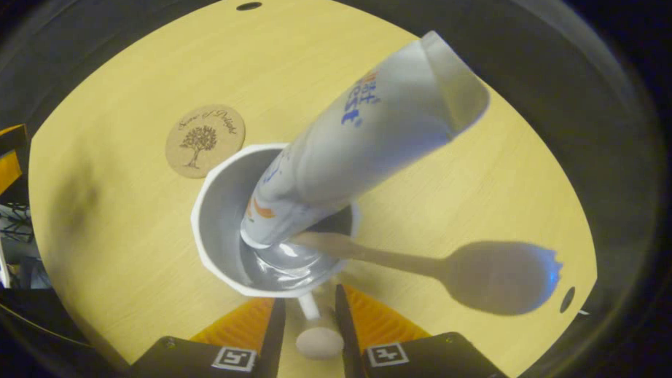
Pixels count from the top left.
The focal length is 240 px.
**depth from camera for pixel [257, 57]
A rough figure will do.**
I'd estimate 25 centimeters.

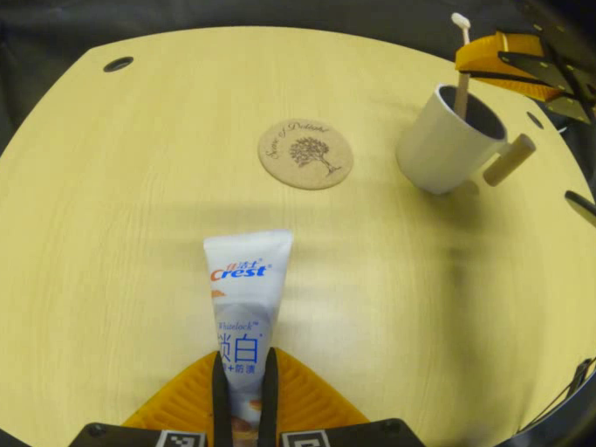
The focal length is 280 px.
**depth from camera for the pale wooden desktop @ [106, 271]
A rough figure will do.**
I'd estimate 21 centimeters.

